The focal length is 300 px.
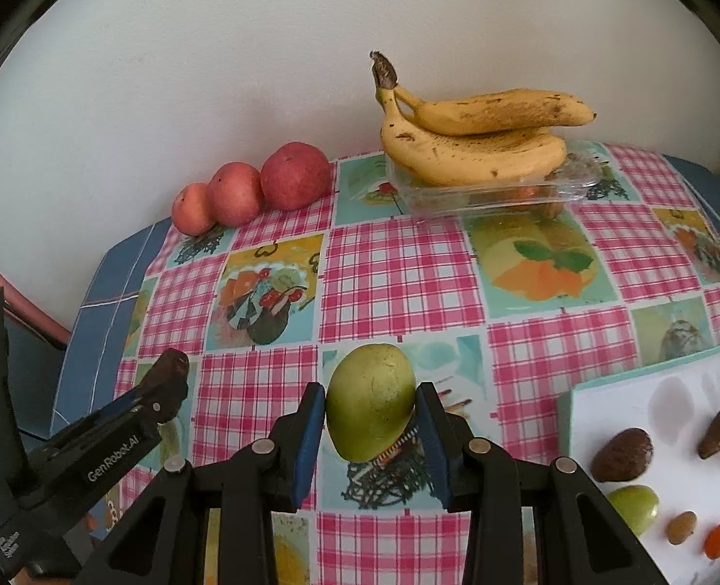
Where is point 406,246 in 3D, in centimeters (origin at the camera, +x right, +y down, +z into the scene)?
(4.0, -4.0, 25.2)

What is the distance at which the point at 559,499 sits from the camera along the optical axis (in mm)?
45

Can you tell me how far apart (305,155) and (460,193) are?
0.173 meters

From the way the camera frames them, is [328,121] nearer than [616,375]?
No

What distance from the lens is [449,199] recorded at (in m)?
0.212

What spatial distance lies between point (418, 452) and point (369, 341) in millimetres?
86

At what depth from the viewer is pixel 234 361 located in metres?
0.238

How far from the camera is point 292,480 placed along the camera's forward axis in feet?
0.201

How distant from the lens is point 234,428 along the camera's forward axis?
20.7 centimetres

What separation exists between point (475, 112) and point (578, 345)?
0.654ft

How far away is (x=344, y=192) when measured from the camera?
0.323 m

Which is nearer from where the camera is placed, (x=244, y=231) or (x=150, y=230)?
(x=244, y=231)

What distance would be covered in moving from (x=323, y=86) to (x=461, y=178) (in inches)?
8.39

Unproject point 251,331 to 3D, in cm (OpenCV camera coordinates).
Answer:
(-9.5, 3.3, 24.7)

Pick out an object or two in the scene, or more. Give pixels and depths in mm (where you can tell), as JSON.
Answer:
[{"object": "green avocado", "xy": [371, 400], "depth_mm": 107}, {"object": "white board", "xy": [679, 417]}, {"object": "clear plastic tray", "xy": [490, 194]}, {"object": "bananas", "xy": [470, 142], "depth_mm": 222}]

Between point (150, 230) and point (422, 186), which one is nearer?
point (422, 186)

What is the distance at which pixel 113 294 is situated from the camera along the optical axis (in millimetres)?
382

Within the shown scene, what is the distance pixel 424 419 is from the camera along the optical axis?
92 mm
